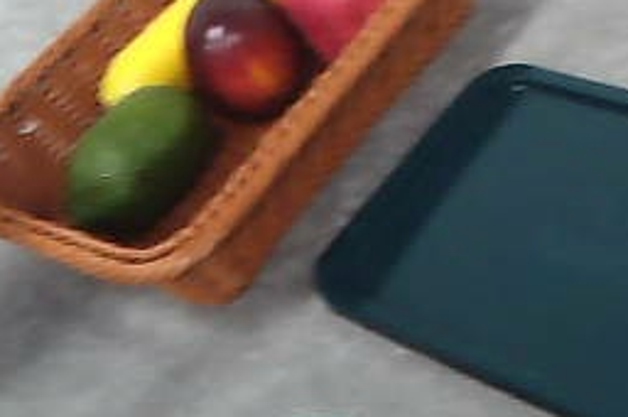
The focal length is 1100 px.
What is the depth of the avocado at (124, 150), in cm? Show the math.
Real size ≈ 5.2 cm
Endpoints: (96, 122), (176, 201)
Size in the image = √((176 − 96)² + (201 − 122)²) = 112 px
Distance from the camera = focal length × real size ÷ size in the image = 1100 × 5.2 ÷ 112 = 51.1 cm
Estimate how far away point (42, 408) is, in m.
0.510
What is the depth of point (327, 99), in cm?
49.3
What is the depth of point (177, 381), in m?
0.496
